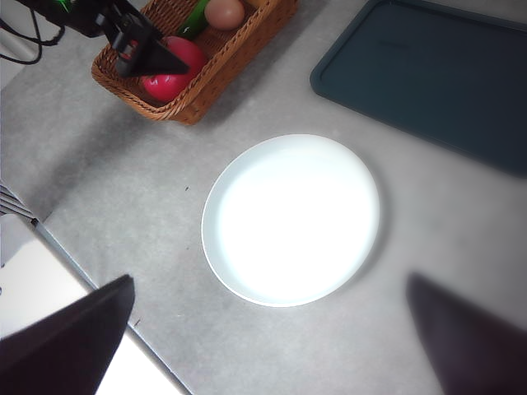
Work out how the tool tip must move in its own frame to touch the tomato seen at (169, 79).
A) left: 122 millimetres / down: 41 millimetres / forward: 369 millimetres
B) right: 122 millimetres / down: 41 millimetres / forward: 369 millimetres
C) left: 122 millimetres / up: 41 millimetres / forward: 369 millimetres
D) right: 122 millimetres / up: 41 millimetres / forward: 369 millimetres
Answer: C
